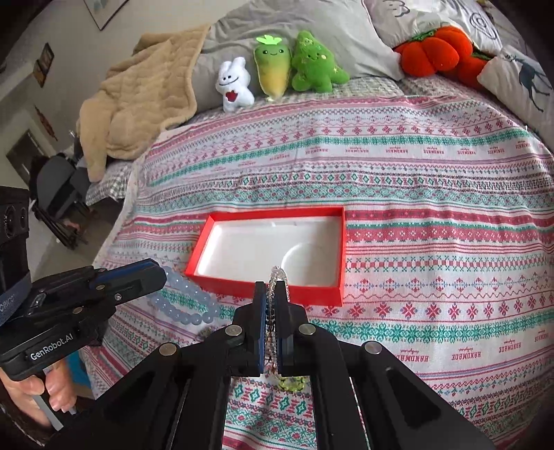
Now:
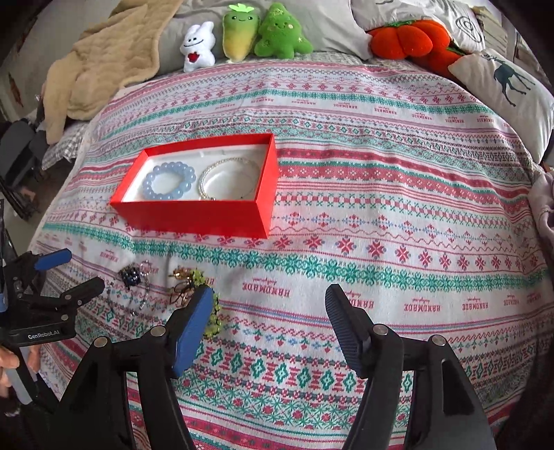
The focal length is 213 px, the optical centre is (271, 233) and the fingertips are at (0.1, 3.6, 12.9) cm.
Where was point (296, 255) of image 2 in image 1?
[369, 323]
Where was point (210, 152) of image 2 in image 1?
[281, 222]
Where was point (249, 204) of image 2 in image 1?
[333, 289]
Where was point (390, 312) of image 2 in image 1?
[440, 362]
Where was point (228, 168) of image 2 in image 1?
[302, 240]
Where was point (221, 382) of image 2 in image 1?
[306, 427]
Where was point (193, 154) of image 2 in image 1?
[263, 223]
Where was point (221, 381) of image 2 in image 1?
[305, 427]
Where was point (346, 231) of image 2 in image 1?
[409, 296]
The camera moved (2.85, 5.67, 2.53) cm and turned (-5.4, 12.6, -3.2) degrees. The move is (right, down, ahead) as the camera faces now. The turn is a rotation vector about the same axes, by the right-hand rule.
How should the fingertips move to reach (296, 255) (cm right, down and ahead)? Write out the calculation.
In image 1: (369, 323)
Lens distortion: too large to triangulate
Depth: about 18.1 cm
Right of the camera = (x - centre x) * depth / focal length = (296 - 271) * 18.1 / 213 = 2.1 cm
Down from the camera = (y - centre y) * depth / focal length = (255 - 233) * 18.1 / 213 = 1.9 cm
Offset = (right, down, depth) - fingertips = (2.1, 1.9, 18.1) - (0.1, 3.6, 12.9) = (2.0, -1.7, 5.2) cm
Is that point where the fingertips would close? no
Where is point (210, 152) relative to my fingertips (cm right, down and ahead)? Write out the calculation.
In image 1: (281, 222)
Lens distortion: too large to triangulate
Depth: about 22.9 cm
Right of the camera: about -7.1 cm
Down from the camera: about -9.4 cm
Offset = (right, down, depth) - fingertips = (-7.1, -9.4, 22.9) - (0.1, 3.6, 12.9) = (-7.2, -13.0, 10.0) cm
Is that point where the fingertips would close? no
